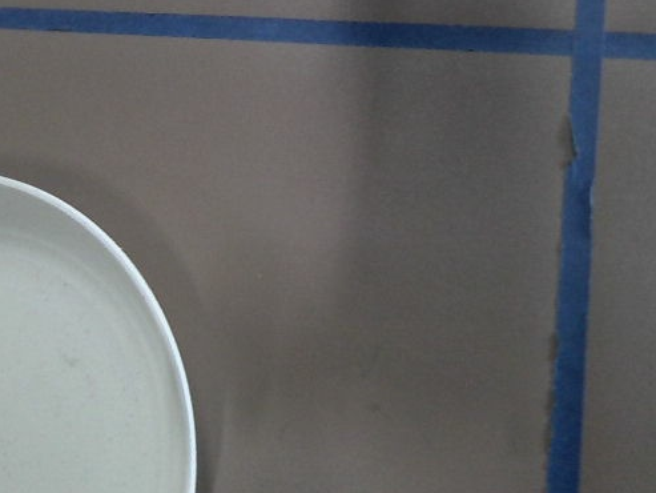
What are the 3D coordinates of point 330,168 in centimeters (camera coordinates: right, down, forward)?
(0.1, -2.9, 22.9)

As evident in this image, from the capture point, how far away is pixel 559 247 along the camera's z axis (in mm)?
215

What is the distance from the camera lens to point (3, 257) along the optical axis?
235mm

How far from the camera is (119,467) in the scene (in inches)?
8.68

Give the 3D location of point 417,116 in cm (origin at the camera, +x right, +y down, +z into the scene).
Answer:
(3.3, -4.8, 22.7)

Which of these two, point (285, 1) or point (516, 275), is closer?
point (516, 275)

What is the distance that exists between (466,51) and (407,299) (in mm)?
94

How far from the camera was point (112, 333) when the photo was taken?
0.742 feet

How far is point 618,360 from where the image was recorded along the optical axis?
0.208m

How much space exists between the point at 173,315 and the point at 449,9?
0.505 ft

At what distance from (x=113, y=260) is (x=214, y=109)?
0.070 metres

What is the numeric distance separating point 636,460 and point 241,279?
14.4 cm

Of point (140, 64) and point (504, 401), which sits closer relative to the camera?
point (504, 401)

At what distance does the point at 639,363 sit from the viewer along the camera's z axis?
207 mm

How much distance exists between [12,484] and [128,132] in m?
0.139

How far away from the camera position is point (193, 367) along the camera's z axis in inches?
8.85

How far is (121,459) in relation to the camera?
0.724 ft

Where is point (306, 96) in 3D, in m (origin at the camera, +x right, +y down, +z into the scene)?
(-0.008, -0.057, 0.233)

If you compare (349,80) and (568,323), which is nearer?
(568,323)

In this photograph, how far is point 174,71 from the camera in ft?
0.792

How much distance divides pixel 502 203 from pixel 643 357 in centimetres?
6.7
